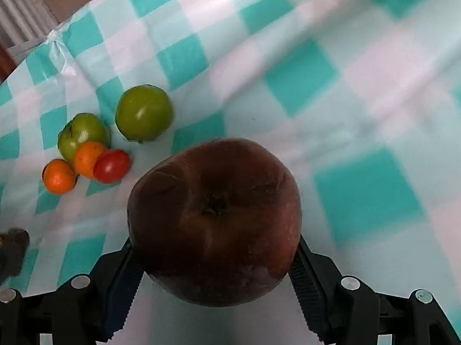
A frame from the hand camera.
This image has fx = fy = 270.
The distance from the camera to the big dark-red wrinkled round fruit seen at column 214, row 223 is 3 inches.
